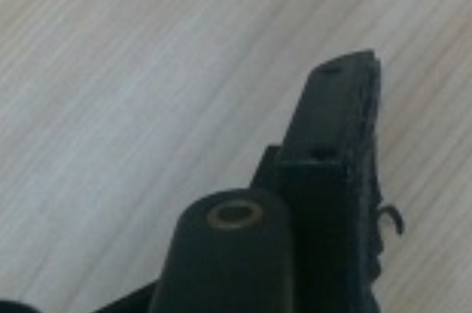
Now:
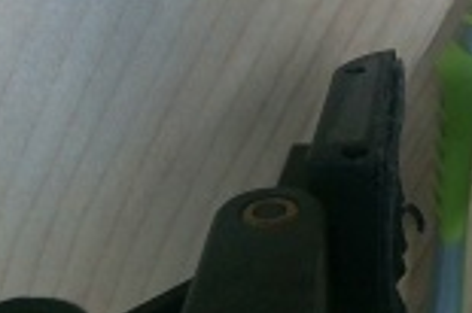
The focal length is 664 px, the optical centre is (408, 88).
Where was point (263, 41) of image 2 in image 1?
[415, 142]
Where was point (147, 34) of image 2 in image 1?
hidden
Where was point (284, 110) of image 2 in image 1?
[420, 190]
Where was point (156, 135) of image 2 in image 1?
hidden
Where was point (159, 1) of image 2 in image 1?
hidden
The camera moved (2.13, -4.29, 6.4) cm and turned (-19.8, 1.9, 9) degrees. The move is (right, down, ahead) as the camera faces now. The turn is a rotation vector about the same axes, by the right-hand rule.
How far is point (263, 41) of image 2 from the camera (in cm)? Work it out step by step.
Match in image 1: (415, 142)
Lens distortion: small
With the camera's turn undone = (415, 142) rotated by (19.8, -1.9, -9) degrees = (383, -91)
Shift in y = -91 - 41 = -132 px
Pixels from centre = -91 - 88 = -179 px
Depth = (focal length · move down - pixels from centre · move ahead) / shift = (664 · (-4.29) - (-179) · 6.4) / (-132) = (-2848.56 - (-1145.6)) / (-132) = -1702.96 / (-132) = 12.9 cm
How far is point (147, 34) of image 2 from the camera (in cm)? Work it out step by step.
Match in image 1: hidden, so can't triangulate
Estimated depth ≈ 13.0 cm
